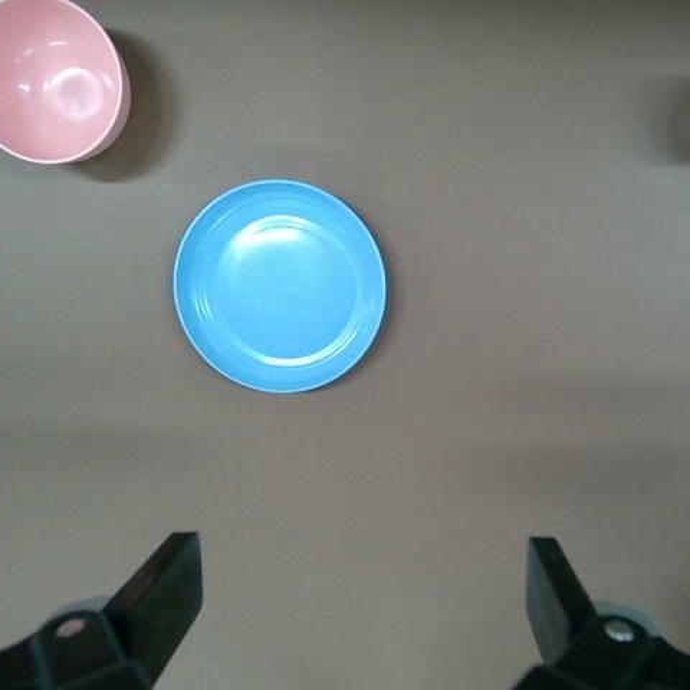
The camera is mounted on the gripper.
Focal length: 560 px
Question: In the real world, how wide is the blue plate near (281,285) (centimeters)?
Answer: About 20.2 centimeters across.

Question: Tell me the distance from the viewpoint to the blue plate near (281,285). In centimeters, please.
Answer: 54.1 centimeters.

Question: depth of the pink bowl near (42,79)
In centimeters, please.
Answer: The depth is 50.3 centimeters.

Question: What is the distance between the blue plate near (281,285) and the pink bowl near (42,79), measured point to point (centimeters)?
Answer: Close to 28.3 centimeters.

